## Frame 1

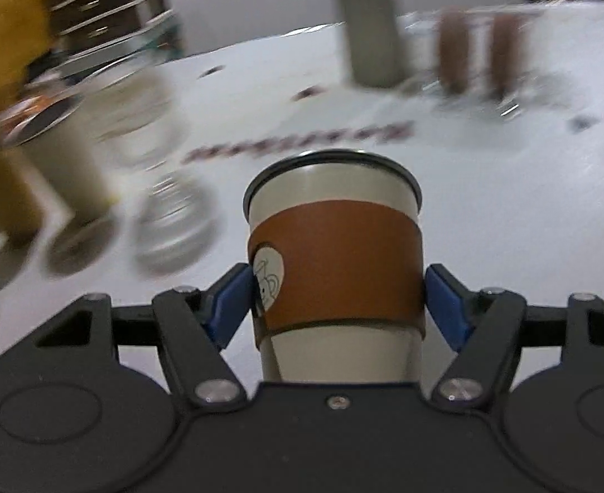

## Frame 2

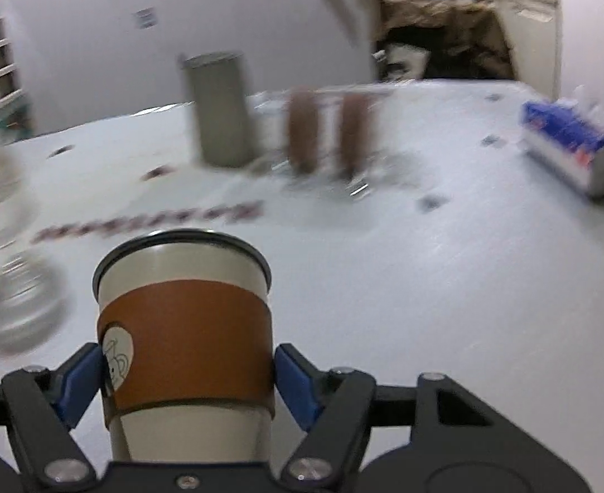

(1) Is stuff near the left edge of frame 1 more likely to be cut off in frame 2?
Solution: yes
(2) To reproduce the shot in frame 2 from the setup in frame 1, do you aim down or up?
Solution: up
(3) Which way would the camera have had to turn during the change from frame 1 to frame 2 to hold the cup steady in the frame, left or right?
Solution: left
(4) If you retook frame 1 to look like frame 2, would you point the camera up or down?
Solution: up
